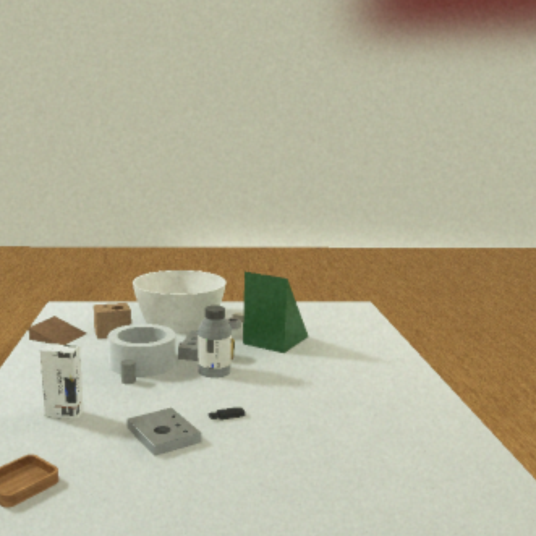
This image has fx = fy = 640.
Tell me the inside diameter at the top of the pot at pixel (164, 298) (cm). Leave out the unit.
16.5
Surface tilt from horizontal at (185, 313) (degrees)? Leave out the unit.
73
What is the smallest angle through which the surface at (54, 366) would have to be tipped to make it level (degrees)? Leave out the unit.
90
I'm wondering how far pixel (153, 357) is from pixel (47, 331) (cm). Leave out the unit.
24.9
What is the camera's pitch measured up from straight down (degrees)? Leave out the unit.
76
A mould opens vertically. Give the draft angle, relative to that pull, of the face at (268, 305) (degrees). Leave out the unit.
0
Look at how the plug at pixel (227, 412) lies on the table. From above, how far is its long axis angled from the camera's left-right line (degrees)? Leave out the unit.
23
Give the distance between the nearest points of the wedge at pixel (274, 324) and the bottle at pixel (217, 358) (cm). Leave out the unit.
10.1
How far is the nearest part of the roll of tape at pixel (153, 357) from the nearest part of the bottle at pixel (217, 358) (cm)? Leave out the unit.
3.9
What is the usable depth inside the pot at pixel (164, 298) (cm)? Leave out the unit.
7.2
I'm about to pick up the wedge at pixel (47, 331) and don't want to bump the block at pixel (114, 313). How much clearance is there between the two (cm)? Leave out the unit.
1.3
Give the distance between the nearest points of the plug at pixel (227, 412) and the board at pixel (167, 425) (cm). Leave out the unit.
3.8
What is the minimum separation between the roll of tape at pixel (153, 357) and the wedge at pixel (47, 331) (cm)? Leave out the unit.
10.6
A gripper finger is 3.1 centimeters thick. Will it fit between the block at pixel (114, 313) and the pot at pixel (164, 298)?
No.
